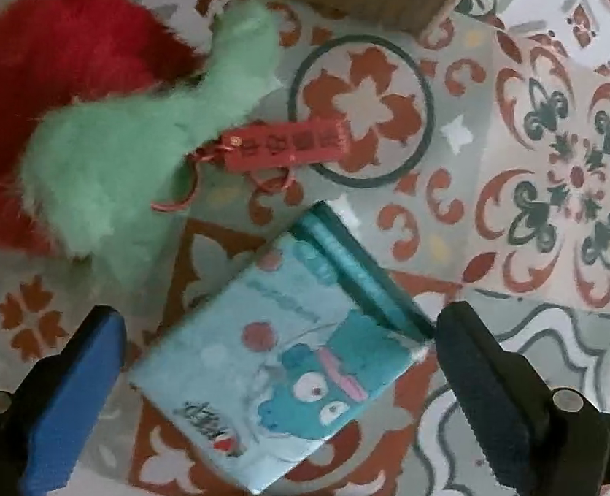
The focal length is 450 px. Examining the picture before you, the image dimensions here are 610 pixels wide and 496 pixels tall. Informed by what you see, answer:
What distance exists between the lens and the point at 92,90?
0.08 metres

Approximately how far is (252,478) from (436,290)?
0.275 ft

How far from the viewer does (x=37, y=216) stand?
7.5 cm

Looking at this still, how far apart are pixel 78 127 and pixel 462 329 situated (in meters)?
0.09

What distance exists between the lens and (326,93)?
143 millimetres

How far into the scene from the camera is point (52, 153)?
0.228 ft

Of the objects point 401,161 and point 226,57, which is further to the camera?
point 401,161

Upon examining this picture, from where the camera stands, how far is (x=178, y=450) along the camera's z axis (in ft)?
0.46

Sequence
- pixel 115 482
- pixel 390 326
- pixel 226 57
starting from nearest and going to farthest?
pixel 226 57 < pixel 390 326 < pixel 115 482

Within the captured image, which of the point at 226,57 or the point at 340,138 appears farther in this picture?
the point at 340,138

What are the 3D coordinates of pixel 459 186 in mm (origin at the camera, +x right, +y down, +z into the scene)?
(53, -20, 148)

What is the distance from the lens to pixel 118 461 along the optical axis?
13.8 cm

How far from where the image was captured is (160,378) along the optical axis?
4.40 inches

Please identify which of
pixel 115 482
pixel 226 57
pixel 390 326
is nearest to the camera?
pixel 226 57

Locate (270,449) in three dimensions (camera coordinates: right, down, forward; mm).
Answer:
(-9, 56, 115)

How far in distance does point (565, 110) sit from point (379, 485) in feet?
0.52

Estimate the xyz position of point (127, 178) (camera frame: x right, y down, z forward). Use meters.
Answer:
(-0.035, -0.013, 0.083)

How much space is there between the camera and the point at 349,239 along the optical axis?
0.12 metres

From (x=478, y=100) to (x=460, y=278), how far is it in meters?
0.06

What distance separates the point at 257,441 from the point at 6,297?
9.9cm

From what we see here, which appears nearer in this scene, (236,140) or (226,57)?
(226,57)

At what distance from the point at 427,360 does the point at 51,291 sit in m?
0.13

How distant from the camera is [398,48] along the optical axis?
0.14 metres
